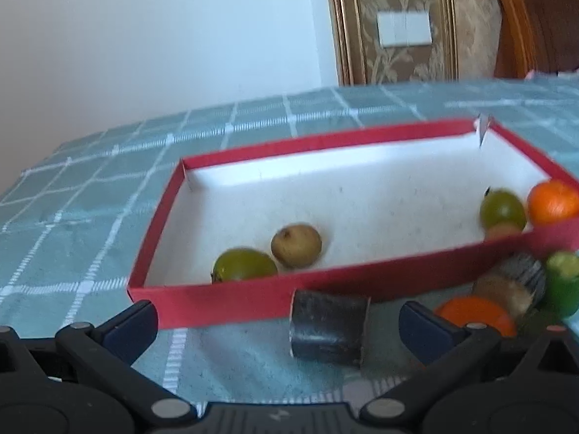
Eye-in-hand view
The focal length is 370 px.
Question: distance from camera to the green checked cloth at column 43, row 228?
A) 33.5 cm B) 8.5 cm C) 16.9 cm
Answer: A) 33.5 cm

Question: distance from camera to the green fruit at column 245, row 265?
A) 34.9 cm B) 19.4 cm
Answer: B) 19.4 cm

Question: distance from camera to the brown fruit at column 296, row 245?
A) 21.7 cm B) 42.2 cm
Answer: A) 21.7 cm

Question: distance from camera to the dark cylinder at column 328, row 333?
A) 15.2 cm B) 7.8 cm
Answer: A) 15.2 cm

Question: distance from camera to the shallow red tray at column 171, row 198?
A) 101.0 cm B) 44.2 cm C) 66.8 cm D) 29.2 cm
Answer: D) 29.2 cm

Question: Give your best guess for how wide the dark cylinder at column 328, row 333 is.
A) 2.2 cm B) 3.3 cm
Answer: B) 3.3 cm

